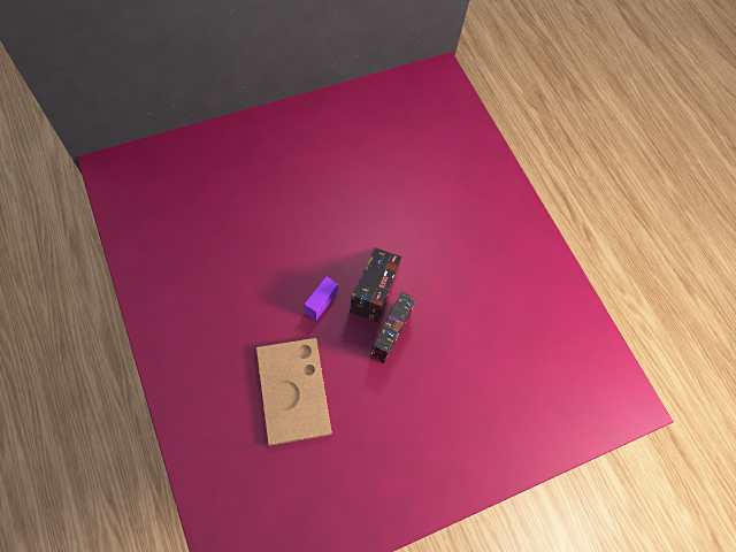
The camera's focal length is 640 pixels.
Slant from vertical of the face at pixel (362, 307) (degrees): 0
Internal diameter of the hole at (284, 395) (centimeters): 5
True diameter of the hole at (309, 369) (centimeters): 2
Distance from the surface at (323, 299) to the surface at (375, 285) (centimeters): 10
